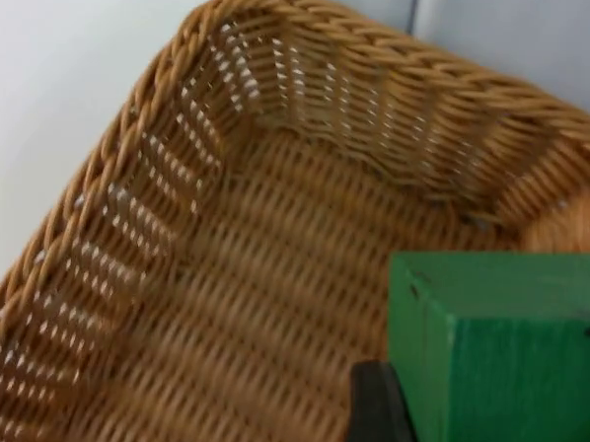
Please report the distance between the lens and the point at <165, 50>. In inches, please. A rough figure will do.
Answer: 10 inches.
Please report the distance between the lens and the point at <472, 368>. In inches, please. A rough figure will do.
Answer: 3 inches.
Please report the distance between the lens and the point at <481, 87>. In inches, please. A rough figure will do.
Answer: 9 inches.
Please report the distance between the lens and the point at <148, 48>. In inches, please. A rough figure will do.
Answer: 13 inches.
Please report the distance between the lens and the point at <445, 323>. In inches, please. A rough figure will do.
Answer: 3 inches.
Please report the distance between the lens and the point at <149, 352>. In inches, please. A rough figure will do.
Answer: 10 inches.
Report the depth value at the point at <399, 66>. In inches, please. A rough figure will do.
Answer: 10 inches.
